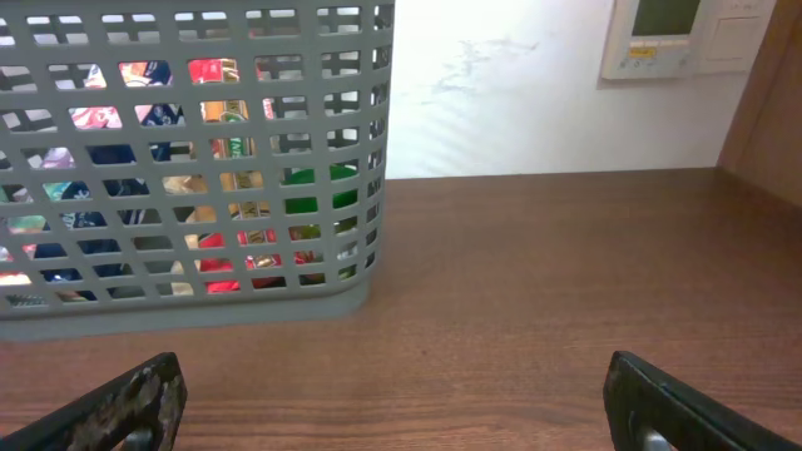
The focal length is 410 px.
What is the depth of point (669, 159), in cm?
63.9
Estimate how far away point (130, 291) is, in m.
0.333
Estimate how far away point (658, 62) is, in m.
0.559
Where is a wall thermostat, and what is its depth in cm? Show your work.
Pixel: (656, 35)
Edges: (608, 39), (703, 39)
Size in the image = 703 - 608 = 95 px
Real size ≈ 13.4 cm
Distance = focal length × real size / size in the image = 410 × 13.4 / 95 = 57.8 cm
